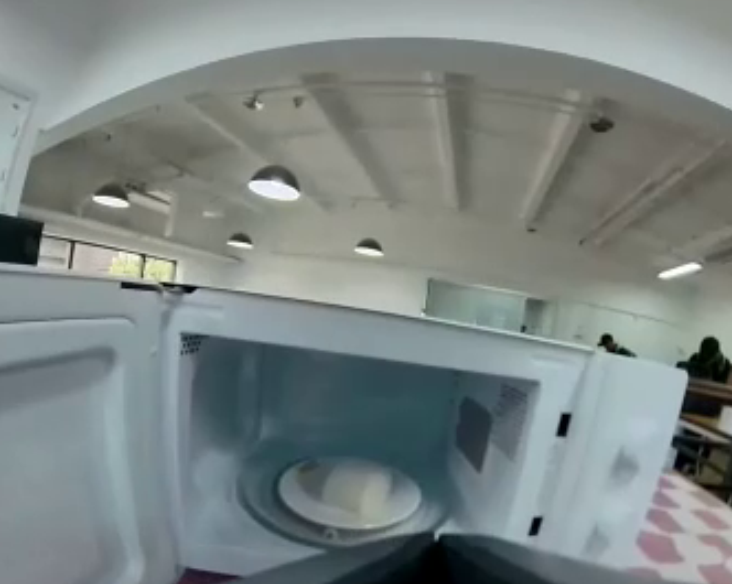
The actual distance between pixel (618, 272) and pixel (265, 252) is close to 234.5 in.
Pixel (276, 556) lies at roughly 9.1 in from the camera.
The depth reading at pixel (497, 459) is 11.1 in.
